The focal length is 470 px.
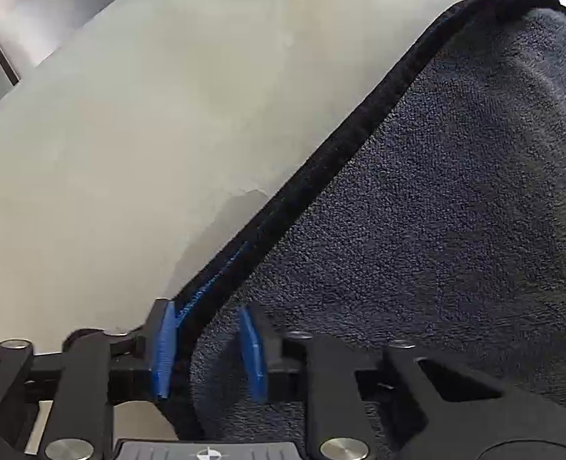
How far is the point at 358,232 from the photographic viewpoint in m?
0.20

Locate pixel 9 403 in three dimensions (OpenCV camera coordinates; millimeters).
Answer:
(-46, 32, 67)

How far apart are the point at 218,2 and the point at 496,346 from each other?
29.5 centimetres

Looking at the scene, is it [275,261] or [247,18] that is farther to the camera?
[247,18]

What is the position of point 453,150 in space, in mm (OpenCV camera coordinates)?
(82, -36, 208)

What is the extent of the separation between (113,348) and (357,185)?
14.9 centimetres

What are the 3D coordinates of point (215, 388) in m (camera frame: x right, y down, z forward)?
(-0.025, 0.062, 0.172)

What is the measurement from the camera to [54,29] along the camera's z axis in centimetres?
74.7

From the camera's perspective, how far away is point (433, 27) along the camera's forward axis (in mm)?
250

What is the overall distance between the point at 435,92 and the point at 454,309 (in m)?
0.12

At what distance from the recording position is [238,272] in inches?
8.02

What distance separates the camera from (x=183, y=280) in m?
0.21

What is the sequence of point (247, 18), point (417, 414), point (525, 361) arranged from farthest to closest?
point (247, 18) > point (525, 361) > point (417, 414)

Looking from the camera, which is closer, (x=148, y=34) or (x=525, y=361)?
(x=525, y=361)

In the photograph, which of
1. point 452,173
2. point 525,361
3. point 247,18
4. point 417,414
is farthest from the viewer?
point 247,18

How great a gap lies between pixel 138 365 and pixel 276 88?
0.670 ft

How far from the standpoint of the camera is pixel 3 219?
0.26 meters

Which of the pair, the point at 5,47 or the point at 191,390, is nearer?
the point at 191,390

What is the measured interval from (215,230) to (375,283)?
83 mm

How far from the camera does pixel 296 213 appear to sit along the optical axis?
21.4cm

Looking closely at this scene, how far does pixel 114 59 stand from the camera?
0.31 metres

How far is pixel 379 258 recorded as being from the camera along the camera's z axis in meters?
0.19

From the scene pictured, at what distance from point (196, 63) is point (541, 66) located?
0.21 metres
